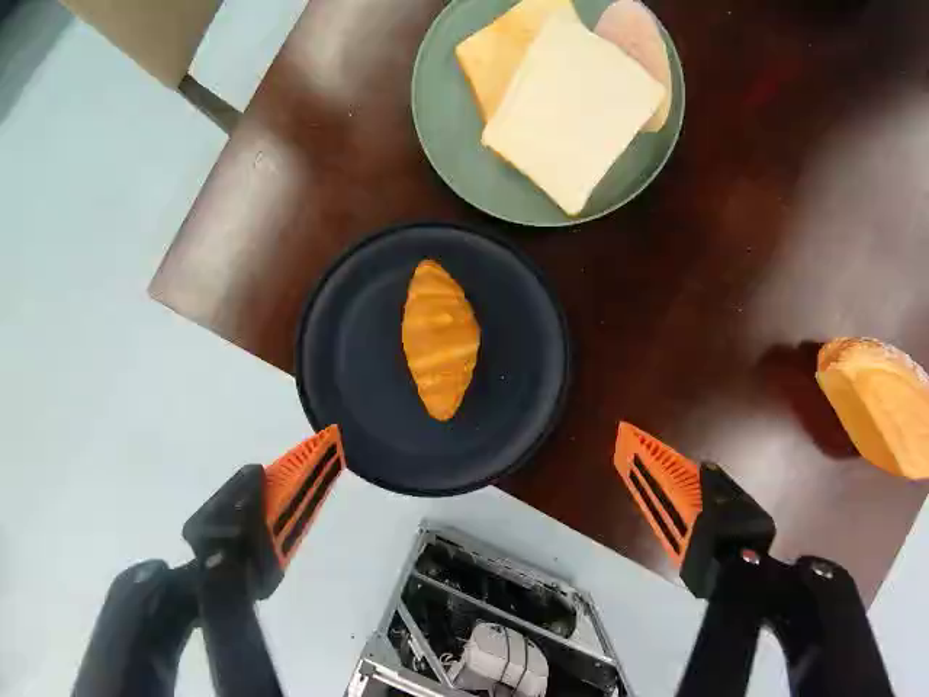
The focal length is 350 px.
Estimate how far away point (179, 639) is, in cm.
10.3
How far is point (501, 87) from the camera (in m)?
0.318
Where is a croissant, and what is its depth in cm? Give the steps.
Location: (440, 330)
Opposite edges: (441, 267), (441, 420)
Size in pixels = 420 - 267 = 153 px
Physical size ≈ 13.5 cm
Depth = focal length × physical size / size in pixels = 350 × 13.5 / 153 = 30.9 cm
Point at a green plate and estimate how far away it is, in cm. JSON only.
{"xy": [446, 116], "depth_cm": 33.3}
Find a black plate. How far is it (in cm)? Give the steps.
Location: (356, 385)
Opposite edges: (296, 359), (568, 359)
Size in pixels = 568 - 296 = 272 px
Physical size ≈ 25.4 cm
Depth = focal length × physical size / size in pixels = 350 × 25.4 / 272 = 32.7 cm
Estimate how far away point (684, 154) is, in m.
0.336
